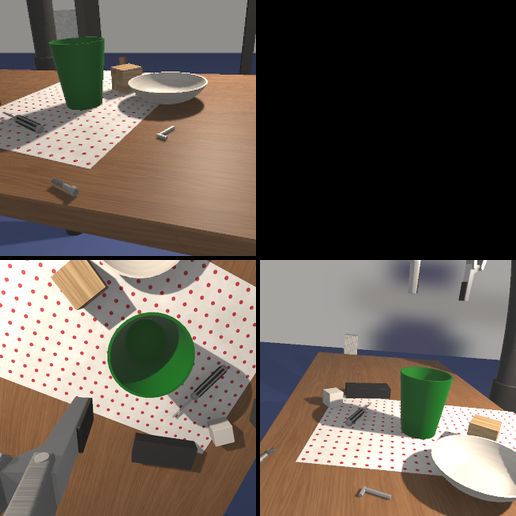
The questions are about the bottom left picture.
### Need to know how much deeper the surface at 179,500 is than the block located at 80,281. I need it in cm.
about 18.5 cm

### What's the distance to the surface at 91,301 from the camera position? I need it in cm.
about 32.4 cm

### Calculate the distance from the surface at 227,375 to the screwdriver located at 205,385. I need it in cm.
about 4.1 cm

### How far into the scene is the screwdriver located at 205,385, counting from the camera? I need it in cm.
about 35.5 cm

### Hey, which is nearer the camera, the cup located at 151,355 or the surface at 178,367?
the surface at 178,367

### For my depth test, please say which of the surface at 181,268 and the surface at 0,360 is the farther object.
the surface at 0,360

